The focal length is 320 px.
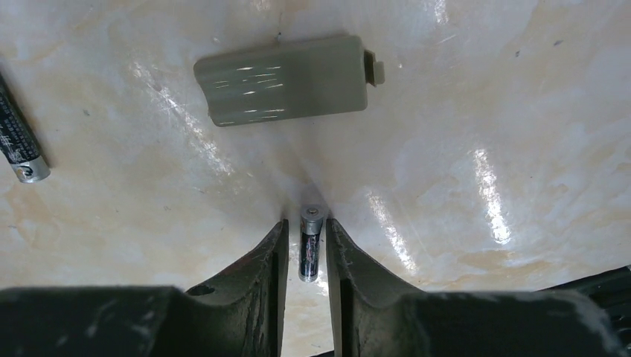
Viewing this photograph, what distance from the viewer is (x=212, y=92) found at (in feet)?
0.36

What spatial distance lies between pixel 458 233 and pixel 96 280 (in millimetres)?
188

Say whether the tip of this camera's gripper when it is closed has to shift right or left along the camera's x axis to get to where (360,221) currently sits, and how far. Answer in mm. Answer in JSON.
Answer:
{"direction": "right", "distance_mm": 25}

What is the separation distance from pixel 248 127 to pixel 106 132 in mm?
54

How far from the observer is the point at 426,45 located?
10.6 cm

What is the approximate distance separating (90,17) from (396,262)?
0.16 metres

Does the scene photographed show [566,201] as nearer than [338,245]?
No

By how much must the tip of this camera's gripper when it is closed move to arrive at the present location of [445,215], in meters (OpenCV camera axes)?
(0.064, -0.004, 0.000)

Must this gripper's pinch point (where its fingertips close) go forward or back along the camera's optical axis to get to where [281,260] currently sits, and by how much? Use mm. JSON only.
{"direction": "back", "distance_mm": 36}

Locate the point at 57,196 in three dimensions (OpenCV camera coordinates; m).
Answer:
(-0.111, 0.007, 0.137)

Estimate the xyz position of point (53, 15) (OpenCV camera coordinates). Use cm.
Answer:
(-8.0, -5.1, 9.8)

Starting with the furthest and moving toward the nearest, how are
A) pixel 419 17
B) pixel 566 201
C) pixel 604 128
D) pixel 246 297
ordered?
pixel 566 201 → pixel 604 128 → pixel 419 17 → pixel 246 297

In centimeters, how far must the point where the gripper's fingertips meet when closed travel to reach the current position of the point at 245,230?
2.9

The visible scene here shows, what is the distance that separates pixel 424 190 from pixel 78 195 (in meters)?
0.15

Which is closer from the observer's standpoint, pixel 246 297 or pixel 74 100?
pixel 246 297

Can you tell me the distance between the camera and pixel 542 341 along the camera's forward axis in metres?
0.03

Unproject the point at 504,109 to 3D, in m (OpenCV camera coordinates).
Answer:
(0.071, -0.027, 0.120)

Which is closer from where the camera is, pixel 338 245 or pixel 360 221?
pixel 338 245

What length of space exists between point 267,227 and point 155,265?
0.211 feet

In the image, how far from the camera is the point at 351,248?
0.350 feet

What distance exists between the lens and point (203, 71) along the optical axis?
0.11m

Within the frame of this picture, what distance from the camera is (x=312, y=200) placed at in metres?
0.14

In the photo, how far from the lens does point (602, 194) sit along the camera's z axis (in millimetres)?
145

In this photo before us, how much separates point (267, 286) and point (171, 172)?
0.08 m

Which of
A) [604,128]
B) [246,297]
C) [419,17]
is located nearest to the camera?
[246,297]

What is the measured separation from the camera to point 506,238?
15.9cm

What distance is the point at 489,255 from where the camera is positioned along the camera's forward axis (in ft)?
0.55
